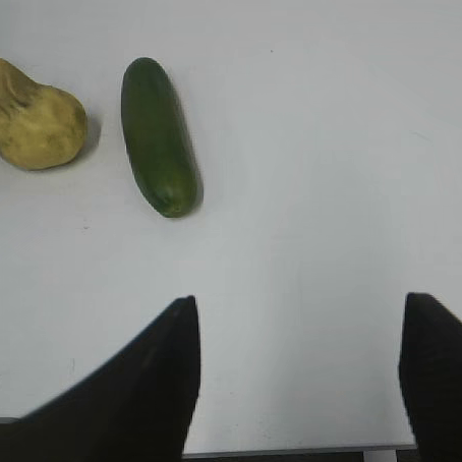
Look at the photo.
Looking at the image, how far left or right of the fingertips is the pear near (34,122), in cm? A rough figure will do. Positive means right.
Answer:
-20
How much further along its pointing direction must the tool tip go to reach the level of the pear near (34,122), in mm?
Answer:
284
